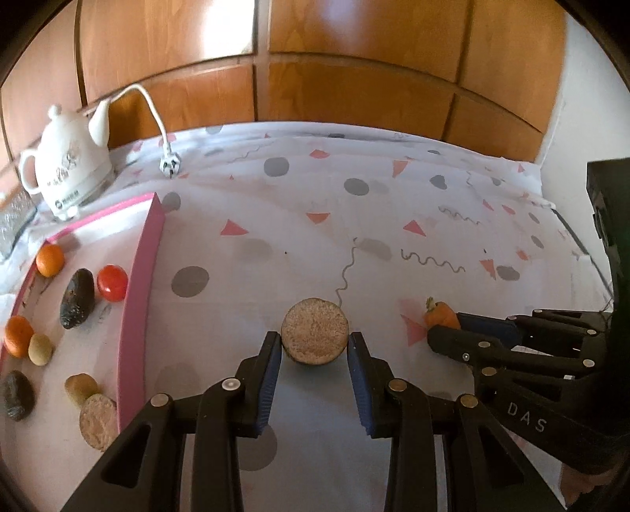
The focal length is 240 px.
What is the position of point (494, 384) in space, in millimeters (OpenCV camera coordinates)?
(68, 41, 64)

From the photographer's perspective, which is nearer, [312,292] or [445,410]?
[445,410]

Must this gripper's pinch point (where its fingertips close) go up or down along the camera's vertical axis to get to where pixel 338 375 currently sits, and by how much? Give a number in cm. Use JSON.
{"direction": "down", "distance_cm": 2.4}

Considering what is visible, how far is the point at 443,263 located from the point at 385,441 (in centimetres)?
16.4

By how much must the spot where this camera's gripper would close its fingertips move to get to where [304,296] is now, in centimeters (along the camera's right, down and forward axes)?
(-0.6, -1.9, 3.7)

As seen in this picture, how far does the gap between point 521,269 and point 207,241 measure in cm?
34.1

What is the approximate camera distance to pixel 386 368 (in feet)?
0.292

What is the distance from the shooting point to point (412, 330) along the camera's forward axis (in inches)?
6.11

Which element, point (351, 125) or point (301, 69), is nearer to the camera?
point (301, 69)

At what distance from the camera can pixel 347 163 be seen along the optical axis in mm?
285

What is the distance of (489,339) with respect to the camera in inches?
3.94

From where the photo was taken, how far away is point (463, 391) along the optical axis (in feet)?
0.405

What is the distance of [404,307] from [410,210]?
0.141m

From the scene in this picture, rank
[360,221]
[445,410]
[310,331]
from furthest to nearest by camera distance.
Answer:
[360,221] → [310,331] → [445,410]

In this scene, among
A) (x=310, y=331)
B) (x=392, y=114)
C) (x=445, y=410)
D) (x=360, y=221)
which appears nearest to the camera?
(x=445, y=410)

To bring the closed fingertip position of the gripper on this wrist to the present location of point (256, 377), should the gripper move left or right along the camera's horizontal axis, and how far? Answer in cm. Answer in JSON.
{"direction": "left", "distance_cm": 2.0}

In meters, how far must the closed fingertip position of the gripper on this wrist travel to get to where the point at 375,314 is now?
0.055

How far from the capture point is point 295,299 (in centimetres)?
16.5

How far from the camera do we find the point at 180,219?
0.697 feet

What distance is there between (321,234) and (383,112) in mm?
342

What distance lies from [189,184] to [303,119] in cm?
25.9

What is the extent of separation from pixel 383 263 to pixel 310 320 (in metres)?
0.102

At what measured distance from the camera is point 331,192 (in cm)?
26.4

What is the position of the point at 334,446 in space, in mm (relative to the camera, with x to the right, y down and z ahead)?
(12, 90, 103)

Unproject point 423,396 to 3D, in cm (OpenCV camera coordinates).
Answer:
(3.8, 4.2, 6.8)

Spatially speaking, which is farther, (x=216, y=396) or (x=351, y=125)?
(x=351, y=125)

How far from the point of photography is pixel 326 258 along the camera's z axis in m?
0.194
